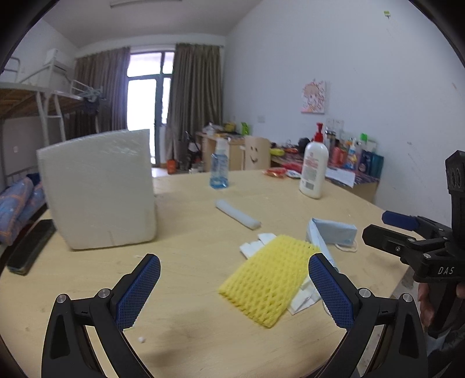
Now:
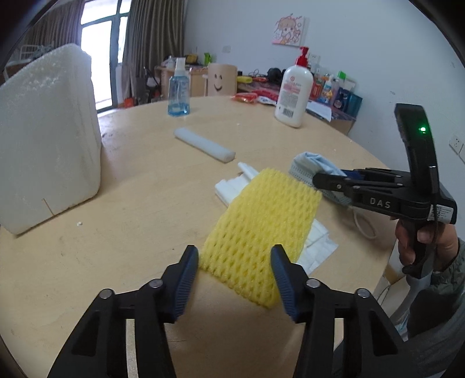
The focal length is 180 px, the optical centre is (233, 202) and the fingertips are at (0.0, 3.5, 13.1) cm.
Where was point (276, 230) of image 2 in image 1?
[280, 274]
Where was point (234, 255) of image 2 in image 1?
[247, 288]
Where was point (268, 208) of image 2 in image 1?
[276, 260]
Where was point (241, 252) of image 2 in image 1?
[252, 287]
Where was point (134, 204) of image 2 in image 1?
[182, 251]
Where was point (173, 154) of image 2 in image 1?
[213, 220]
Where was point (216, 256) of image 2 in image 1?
[235, 288]
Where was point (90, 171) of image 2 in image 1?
[151, 221]
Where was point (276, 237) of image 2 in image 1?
[279, 279]
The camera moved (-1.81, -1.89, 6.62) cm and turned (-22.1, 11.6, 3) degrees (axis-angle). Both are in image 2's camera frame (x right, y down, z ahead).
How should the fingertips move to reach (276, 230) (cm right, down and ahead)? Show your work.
In image 1: (280, 274)
Lens distortion: too large to triangulate
Depth ≈ 13.2 cm
Right of the camera = (x - centre x) × depth / focal length = (276 - 233) × 13.2 / 180 = 3.2 cm
Down from the camera = (y - centre y) × depth / focal length = (230 - 202) × 13.2 / 180 = 2.1 cm
From the fingertips = (right, down, depth) - fingertips = (3.2, 2.1, 13.2) - (0.0, 3.5, 13.1) = (3.2, -1.4, 0.1) cm
Between the fingers? maybe
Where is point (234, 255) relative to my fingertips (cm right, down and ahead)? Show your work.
In image 1: (247, 288)
Lens distortion: too large to triangulate
Depth ≈ 12.3 cm
Right of the camera = (x - centre x) × depth / focal length = (234 - 233) × 12.3 / 180 = 0.1 cm
Down from the camera = (y - centre y) × depth / focal length = (255 - 202) × 12.3 / 180 = 3.6 cm
From the fingertips = (right, down, depth) - fingertips = (0.1, 3.6, 12.3) - (0.0, 3.5, 13.1) = (0.1, 0.1, -0.8) cm
Between the fingers? yes
